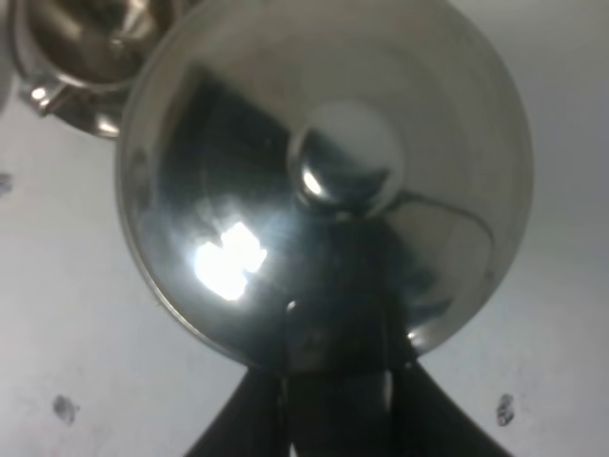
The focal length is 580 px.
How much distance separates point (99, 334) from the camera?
257 mm

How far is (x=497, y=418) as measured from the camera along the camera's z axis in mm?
280

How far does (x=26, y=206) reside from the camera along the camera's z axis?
252 mm

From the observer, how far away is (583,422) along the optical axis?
0.938 ft

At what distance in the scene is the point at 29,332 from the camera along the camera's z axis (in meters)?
0.254

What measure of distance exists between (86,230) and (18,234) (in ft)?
0.091

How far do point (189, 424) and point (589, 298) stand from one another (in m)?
0.198

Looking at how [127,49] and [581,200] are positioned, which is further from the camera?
[581,200]

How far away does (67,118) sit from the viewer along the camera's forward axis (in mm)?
241

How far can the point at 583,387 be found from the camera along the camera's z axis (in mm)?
285

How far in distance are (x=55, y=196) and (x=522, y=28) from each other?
0.225m

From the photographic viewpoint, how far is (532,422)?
0.927 ft

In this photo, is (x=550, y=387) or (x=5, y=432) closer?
(x=5, y=432)

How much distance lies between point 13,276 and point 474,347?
8.28 inches

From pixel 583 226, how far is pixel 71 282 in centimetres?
23.8

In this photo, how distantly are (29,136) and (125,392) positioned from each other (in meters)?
0.119

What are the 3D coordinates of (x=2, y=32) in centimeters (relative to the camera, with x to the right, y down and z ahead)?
(-12.8, -8.3, 24.6)

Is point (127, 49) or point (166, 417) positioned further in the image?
point (166, 417)

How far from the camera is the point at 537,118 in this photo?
0.906ft

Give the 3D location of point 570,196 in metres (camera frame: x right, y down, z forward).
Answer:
(0.126, -0.016, 0.279)

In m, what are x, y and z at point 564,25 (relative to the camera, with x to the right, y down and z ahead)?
(0.121, -0.096, 0.276)
